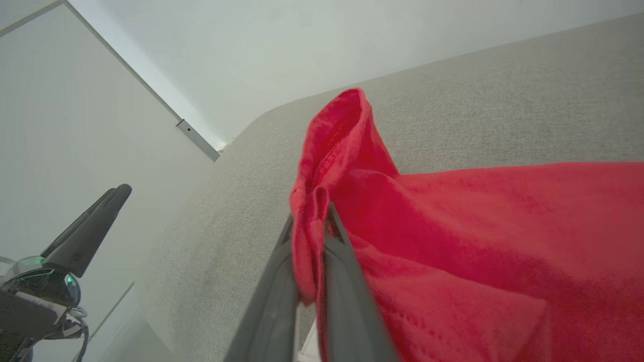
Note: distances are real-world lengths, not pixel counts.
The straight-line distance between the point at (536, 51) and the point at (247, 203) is 38 cm.
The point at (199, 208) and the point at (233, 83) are 57 cm apart.
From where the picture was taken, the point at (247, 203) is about 35 cm away.
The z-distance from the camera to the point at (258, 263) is 26 cm.
